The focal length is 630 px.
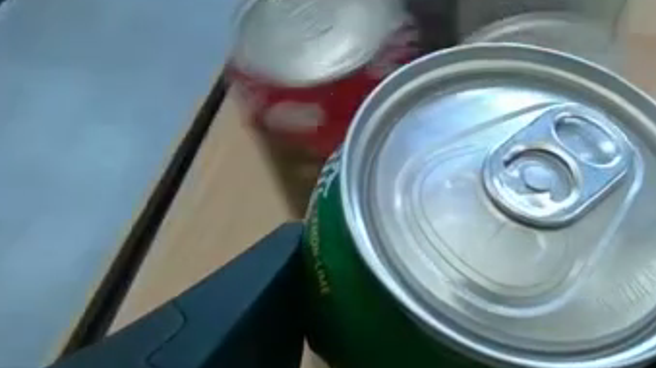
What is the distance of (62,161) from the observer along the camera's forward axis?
57.28 inches

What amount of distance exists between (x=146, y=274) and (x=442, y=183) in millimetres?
247

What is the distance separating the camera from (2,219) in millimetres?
1402

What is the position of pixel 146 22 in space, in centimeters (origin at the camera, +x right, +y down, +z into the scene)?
(-45.6, -41.4, 164.5)

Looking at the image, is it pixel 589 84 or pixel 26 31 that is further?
pixel 26 31

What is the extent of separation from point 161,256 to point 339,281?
241 millimetres

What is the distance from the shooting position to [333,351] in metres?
0.09

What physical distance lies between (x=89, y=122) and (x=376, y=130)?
4.970ft

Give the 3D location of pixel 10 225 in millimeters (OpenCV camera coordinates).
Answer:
(-643, 82, 1390)

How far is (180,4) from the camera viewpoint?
166.3 centimetres

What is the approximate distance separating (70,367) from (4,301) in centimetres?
138.7

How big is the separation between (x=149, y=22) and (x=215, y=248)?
1.46m

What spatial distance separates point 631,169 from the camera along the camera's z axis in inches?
3.32

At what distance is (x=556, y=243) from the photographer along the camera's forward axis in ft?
0.26

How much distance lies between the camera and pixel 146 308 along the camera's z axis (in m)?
0.30

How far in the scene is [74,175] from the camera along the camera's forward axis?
4.699 feet

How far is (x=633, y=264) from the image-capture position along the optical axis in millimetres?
77

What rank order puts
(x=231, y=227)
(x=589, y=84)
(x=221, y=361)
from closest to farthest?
(x=221, y=361) < (x=589, y=84) < (x=231, y=227)

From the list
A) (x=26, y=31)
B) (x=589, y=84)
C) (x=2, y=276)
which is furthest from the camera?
(x=26, y=31)

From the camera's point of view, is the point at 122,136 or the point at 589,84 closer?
the point at 589,84

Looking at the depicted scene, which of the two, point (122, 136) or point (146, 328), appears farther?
point (122, 136)

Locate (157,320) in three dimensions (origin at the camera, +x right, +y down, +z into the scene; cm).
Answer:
(-1.9, 1.5, 7.4)

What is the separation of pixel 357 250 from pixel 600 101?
0.04m
